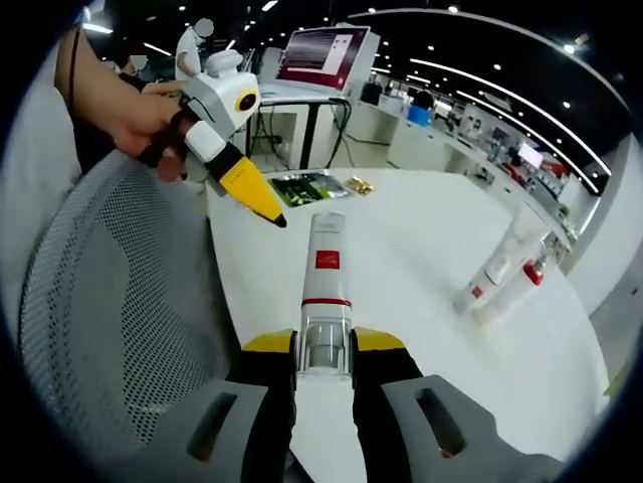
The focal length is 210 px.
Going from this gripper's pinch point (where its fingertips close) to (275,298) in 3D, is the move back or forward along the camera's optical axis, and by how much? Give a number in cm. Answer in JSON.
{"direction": "forward", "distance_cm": 11.3}

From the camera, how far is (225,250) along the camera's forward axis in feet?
0.898

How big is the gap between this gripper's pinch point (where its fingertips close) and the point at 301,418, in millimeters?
119

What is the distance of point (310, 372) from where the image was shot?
0.085 m

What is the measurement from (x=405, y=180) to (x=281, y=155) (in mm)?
1655

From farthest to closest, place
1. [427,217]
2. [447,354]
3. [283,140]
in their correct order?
[283,140]
[427,217]
[447,354]

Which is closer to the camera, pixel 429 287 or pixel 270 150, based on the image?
pixel 429 287

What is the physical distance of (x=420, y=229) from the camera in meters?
0.419

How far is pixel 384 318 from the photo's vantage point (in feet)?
0.816

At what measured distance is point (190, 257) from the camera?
0.774ft

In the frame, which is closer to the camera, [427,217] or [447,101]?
[427,217]

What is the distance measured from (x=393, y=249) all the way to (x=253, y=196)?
269mm

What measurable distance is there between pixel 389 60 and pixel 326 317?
20.582 feet

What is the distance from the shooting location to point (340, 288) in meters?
0.116

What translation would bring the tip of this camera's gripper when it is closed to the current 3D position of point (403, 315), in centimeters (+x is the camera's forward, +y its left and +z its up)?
(12.9, -9.6, -4.8)

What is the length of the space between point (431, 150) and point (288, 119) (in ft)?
6.008

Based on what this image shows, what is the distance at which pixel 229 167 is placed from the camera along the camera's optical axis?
145 millimetres

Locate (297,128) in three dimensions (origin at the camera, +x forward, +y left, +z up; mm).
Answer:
(1757, 233, 1002)

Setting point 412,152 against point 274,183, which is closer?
point 274,183

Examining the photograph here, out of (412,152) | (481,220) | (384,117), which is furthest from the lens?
(384,117)

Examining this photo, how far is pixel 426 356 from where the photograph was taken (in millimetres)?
214

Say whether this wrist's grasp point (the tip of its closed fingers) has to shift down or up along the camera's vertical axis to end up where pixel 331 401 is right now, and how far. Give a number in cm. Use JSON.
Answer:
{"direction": "down", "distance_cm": 10.5}

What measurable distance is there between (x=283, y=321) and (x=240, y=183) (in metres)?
0.153

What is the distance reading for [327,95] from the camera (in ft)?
1.480

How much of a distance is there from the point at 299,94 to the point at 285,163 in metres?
1.609

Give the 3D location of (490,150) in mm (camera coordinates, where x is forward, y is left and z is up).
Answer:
(3754, -4190, 2190)

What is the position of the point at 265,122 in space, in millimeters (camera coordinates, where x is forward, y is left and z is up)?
(1912, 595, 1195)
